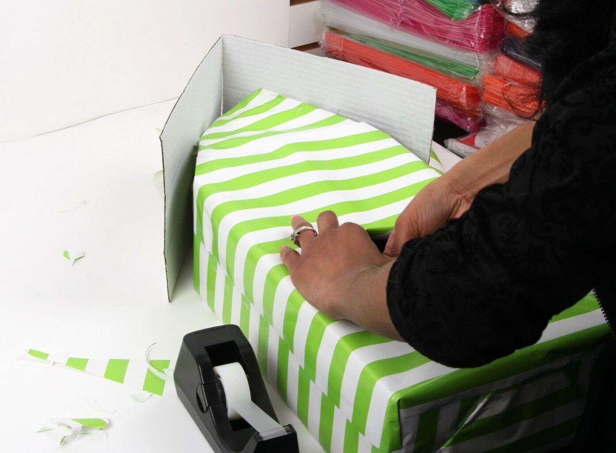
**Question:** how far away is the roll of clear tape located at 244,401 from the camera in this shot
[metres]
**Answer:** 1.24

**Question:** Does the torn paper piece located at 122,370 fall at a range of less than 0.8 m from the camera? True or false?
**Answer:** false

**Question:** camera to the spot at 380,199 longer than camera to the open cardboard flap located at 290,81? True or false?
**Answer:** false

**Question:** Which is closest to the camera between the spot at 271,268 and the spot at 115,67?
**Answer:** spot at 271,268

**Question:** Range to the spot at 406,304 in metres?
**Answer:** 1.00

